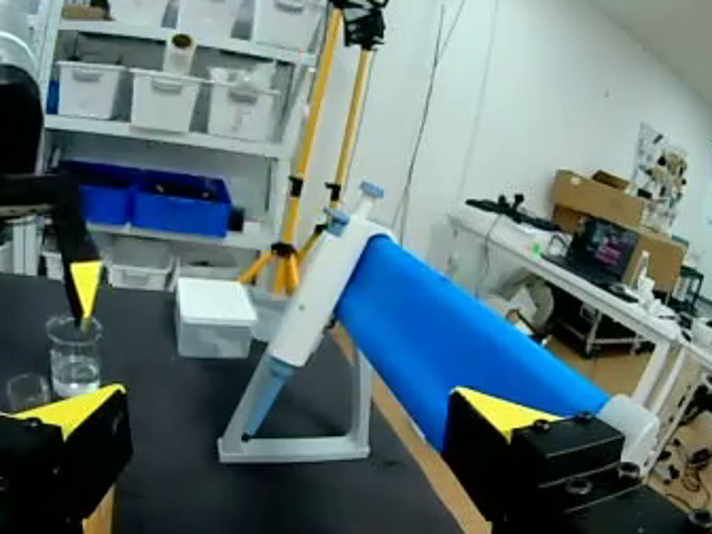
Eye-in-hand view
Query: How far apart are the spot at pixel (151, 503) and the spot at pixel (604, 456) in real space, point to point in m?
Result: 0.39 m
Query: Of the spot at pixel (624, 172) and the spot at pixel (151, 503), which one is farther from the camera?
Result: the spot at pixel (624, 172)
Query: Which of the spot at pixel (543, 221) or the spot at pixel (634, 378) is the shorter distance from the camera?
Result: the spot at pixel (543, 221)
